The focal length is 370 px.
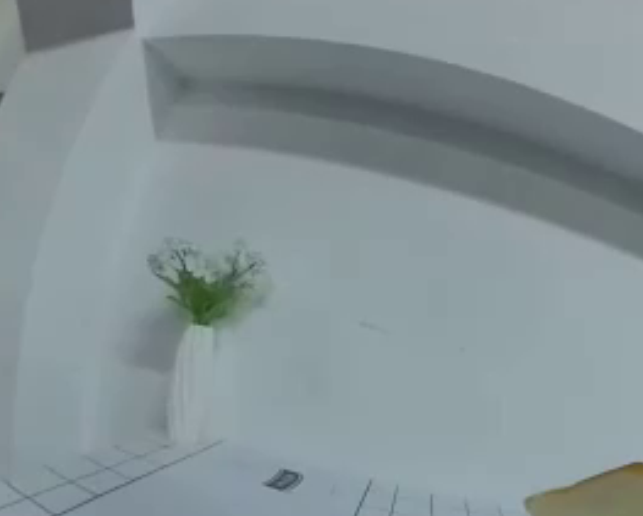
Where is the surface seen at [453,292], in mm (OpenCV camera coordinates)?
(234, 55, 654)

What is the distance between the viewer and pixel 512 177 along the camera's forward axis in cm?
68.3

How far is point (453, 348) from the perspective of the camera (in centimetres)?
62.7

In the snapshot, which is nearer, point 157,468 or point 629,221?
point 157,468

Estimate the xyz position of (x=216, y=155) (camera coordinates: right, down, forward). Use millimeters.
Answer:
(-222, -216, 857)

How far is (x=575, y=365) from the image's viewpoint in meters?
0.56

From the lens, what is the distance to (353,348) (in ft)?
2.22

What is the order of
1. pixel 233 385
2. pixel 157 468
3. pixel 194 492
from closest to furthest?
pixel 194 492, pixel 157 468, pixel 233 385

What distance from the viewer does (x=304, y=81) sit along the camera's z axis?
0.81 meters

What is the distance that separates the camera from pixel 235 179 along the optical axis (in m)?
0.83

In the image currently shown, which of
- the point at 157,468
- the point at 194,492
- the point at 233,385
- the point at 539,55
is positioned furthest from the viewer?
the point at 233,385

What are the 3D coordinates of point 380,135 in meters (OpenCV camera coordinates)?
(0.104, -0.244, 0.770)

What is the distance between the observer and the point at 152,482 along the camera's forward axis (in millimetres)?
475

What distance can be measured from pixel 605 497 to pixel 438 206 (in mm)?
609

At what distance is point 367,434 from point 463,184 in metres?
0.51

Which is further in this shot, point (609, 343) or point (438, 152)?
point (438, 152)

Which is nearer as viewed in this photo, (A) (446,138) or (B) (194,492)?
(B) (194,492)

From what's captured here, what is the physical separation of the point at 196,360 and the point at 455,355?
18.17 inches

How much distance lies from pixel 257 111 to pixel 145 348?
53.0 cm

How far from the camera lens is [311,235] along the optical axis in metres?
0.75

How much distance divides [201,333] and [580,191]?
760 mm

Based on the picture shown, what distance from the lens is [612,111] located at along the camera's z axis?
51.7 cm

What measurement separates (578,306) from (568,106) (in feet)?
1.20
